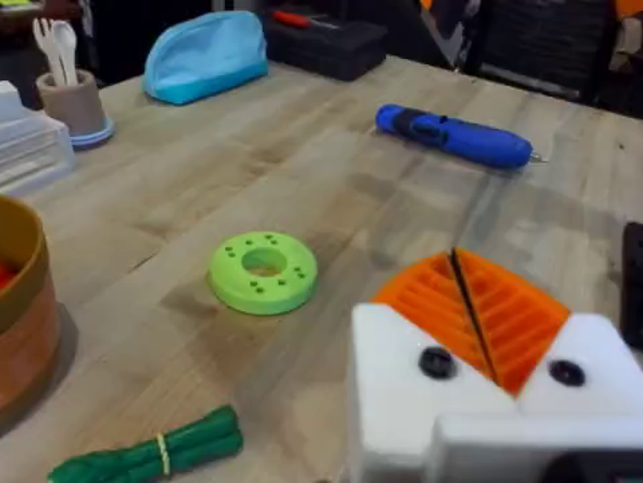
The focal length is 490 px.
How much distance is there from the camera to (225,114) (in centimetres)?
67.4

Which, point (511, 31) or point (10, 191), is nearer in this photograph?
point (10, 191)

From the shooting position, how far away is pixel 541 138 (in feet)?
2.345

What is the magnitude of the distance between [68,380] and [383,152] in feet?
1.456

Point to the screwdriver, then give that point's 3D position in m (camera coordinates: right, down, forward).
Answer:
[453,134], at (0.167, -0.134, 0.615)

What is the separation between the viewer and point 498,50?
165.5 cm

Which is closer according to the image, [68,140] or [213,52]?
[68,140]

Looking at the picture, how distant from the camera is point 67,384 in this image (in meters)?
0.318

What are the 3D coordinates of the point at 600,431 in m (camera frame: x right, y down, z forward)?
(0.049, 0.033, 0.084)

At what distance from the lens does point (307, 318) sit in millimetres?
385

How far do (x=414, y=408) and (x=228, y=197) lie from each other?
0.435m

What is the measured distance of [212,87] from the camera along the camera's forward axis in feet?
2.317

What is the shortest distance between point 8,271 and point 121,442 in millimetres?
137

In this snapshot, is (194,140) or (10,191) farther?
(194,140)

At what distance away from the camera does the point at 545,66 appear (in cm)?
160.0

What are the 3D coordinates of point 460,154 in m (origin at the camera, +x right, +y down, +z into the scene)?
(0.179, -0.112, 0.629)

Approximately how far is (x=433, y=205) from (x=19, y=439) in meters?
0.421

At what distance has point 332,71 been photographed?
2.696ft
